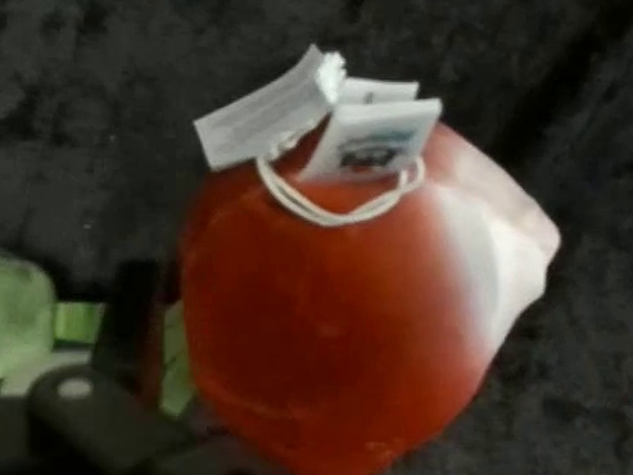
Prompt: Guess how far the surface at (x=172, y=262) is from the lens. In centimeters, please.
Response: 23.6 centimeters

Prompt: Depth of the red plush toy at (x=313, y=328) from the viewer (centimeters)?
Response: 17.3 centimeters

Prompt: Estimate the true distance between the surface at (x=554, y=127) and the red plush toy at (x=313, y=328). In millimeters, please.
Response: 100 millimeters

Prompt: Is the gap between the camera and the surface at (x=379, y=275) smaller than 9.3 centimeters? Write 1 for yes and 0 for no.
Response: 0

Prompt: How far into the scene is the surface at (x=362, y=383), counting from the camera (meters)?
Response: 0.175 meters

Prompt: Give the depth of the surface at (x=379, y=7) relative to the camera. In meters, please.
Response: 0.223 meters

